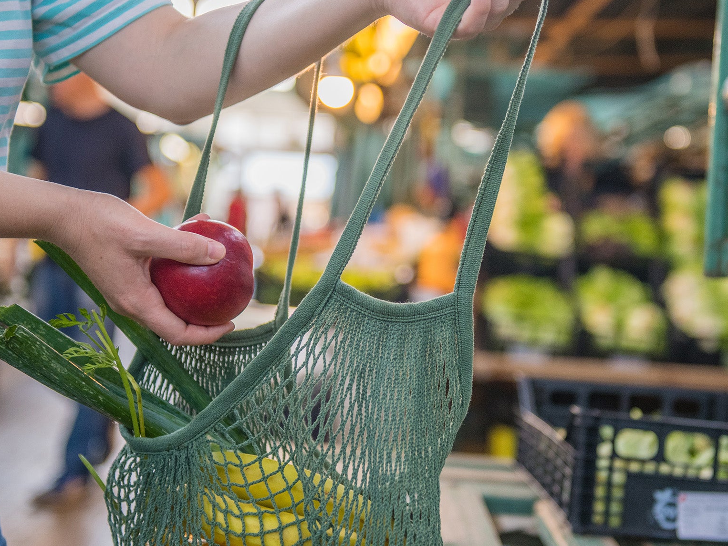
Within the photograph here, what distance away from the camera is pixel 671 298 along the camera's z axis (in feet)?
11.2

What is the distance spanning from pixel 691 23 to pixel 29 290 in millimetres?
5542

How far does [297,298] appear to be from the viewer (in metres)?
3.79

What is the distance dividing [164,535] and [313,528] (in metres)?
0.16

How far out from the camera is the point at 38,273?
3.30 metres

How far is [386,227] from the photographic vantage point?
20.9 ft

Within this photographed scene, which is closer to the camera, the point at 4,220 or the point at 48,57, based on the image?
the point at 4,220

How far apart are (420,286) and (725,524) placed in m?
2.34

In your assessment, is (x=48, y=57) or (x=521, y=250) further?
(x=521, y=250)

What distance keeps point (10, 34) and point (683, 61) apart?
654cm

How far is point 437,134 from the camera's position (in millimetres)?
8974

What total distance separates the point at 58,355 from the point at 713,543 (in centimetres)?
127

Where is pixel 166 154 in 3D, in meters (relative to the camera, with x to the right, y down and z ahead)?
(-4.66, -2.80, 18.08)

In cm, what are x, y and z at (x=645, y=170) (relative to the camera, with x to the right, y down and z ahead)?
(143, -52, 397)

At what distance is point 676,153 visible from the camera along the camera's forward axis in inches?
264

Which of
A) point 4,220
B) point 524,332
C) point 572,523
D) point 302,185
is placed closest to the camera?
point 4,220

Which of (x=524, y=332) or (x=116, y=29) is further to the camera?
(x=524, y=332)

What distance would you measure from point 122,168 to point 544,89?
8.45 meters

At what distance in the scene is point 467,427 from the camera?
11.4 feet

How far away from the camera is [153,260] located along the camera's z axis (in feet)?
2.94

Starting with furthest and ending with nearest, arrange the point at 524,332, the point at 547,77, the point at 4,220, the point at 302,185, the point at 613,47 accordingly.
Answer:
1. the point at 547,77
2. the point at 613,47
3. the point at 524,332
4. the point at 302,185
5. the point at 4,220

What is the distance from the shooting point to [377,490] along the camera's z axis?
0.77m

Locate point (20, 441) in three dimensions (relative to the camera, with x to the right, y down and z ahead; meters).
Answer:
(-1.76, 0.86, 3.93)
